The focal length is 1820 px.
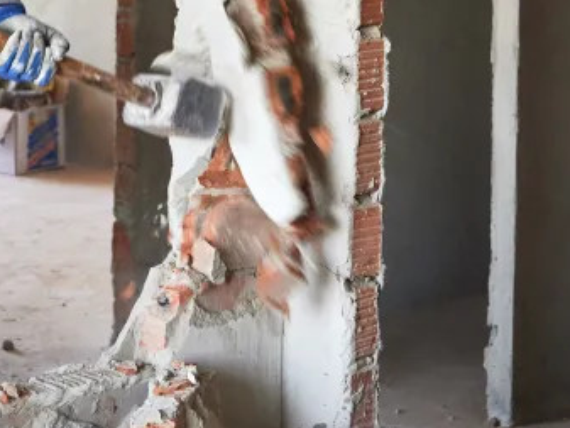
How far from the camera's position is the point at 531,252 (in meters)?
5.04

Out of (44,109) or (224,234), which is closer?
(224,234)

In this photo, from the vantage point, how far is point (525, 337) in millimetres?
5082

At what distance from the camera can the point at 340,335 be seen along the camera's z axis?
3.54 metres

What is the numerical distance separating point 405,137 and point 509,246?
1.10m

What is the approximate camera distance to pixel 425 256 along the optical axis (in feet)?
20.3

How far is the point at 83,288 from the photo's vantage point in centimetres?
648

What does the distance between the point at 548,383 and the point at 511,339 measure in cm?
28

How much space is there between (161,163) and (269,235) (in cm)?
196

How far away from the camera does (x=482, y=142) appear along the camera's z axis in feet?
20.6

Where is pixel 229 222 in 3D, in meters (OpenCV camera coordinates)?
(-0.11, 0.02, 3.55)

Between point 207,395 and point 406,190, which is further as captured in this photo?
point 406,190

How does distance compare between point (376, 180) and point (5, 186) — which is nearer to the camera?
point (376, 180)

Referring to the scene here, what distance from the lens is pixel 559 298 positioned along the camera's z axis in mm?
5169

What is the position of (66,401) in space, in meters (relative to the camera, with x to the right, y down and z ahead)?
(-0.39, 0.34, 3.23)

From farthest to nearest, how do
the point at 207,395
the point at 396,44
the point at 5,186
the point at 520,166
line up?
the point at 5,186 > the point at 396,44 > the point at 520,166 > the point at 207,395

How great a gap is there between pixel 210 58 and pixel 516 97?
1.47 meters

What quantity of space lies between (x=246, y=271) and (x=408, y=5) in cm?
240

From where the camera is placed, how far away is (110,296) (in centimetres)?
636

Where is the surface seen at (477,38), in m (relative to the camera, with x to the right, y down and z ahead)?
(0.64, -0.59, 6.15)

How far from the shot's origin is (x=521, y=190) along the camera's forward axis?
16.1ft

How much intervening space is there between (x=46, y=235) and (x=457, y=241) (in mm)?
1927

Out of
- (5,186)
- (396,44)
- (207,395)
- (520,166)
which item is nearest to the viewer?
(207,395)
